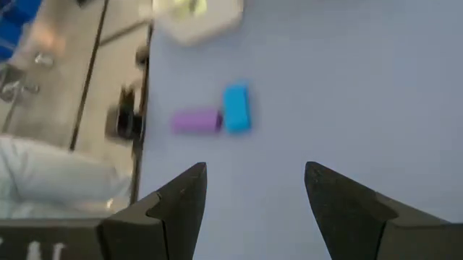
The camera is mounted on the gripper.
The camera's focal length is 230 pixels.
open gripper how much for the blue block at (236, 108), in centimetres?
Best guess: 3.3 centimetres.

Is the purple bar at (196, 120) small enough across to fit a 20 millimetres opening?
no

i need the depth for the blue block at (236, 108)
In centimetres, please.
I'd say 28.9 centimetres.

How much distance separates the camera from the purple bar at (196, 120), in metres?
Looks like 0.313 metres.

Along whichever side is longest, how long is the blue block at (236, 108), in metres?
Around 0.062 metres, longest side.

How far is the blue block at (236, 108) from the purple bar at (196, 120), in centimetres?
~6.0 centimetres

